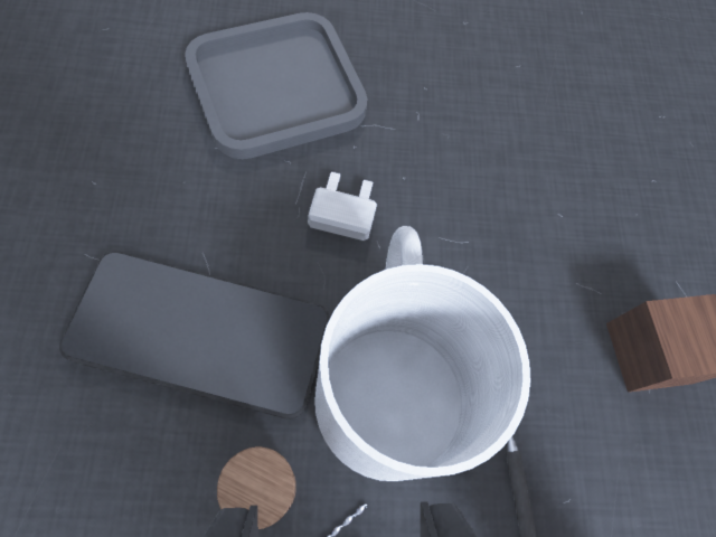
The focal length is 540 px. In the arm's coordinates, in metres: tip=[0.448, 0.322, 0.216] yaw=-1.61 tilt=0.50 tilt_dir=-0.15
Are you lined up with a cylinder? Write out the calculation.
Cylinder: pixel (257, 483)
Spot straight below the gripper: (317, 503)
Gap right in the picture ≈ -0.027 m
Gap up in the picture ≈ 0.009 m
Picture right, in the arm's axes = (cos(yaw), sin(yaw)) = (cos(-1.61), sin(-1.61)) = (-0.039, -0.999)
Picture up, in the arm's axes = (-sin(yaw), cos(yaw)) = (0.999, -0.039)
Move = gap right × picture right + gap up × picture up = -0.027 × (-0.039, -0.999) + 0.009 × (0.999, -0.039) = (0.010, 0.027) m
New position = tip + move = (0.448, 0.322) + (0.010, 0.027) = (0.458, 0.349) m
Length of the move = √(0.010² + 0.027²) = 0.029 m
Lined up (within 0.02 m)? 0.029 ≥ 0.02, so no
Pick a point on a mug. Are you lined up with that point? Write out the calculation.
Mug: pixel (420, 371)
Spot straight below the gripper: (317, 503)
Gap right in the picture ≈ 0.059 m
Gap up in the picture ≈ 0.069 m
Picture right, in the arm's axes = (cos(yaw), sin(yaw)) = (cos(-1.61), sin(-1.61)) = (-0.039, -0.999)
Picture up, in the arm's axes = (-sin(yaw), cos(yaw)) = (0.999, -0.039)
Move = gap right × picture right + gap up × picture up = 0.059 × (-0.039, -0.999) + 0.069 × (0.999, -0.039) = (0.067, -0.062) m
New position = tip + move = (0.448, 0.322) + (0.067, -0.062) = (0.515, 0.260) m
Length of the move = √(0.067² + (-0.062)²) = 0.091 m
Lined up (within 0.02 m)? 0.091 ≥ 0.02, so no
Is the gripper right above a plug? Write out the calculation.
Plug: pixel (342, 210)
Spot straight below the gripper: (317, 503)
Gap right in the picture ≈ 0.013 m
Gap up in the picture ≈ 0.169 m
Picture right, in the arm's axes = (cos(yaw), sin(yaw)) = (cos(-1.61), sin(-1.61)) = (-0.039, -0.999)
Picture up, in the arm's axes = (-sin(yaw), cos(yaw)) = (0.999, -0.039)
Move = gap right × picture right + gap up × picture up = 0.013 × (-0.039, -0.999) + 0.169 × (0.999, -0.039) = (0.168, -0.020) m
New position = tip + move = (0.448, 0.322) + (0.168, -0.020) = (0.616, 0.302) m
Length of the move = √(0.168² + (-0.020)²) = 0.169 m
Lined up (within 0.02 m)? 0.169 ≥ 0.02, so no
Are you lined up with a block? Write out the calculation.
Block: pixel (666, 342)
Spot straight below the gripper: (317, 503)
Gap right in the picture ≈ 0.188 m
Gap up in the picture ≈ 0.078 m
Picture right, in the arm's axes = (cos(yaw), sin(yaw)) = (cos(-1.61), sin(-1.61)) = (-0.039, -0.999)
Picture up, in the arm's axes = (-sin(yaw), cos(yaw)) = (0.999, -0.039)
Move = gap right × picture right + gap up × picture up = 0.188 × (-0.039, -0.999) + 0.078 × (0.999, -0.039) = (0.071, -0.191) m
New position = tip + move = (0.448, 0.322) + (0.071, -0.191) = (0.519, 0.131) m
Length of the move = √(0.071² + (-0.191)²) = 0.204 m
Lined up (within 0.02 m)? 0.204 ≥ 0.02, so no
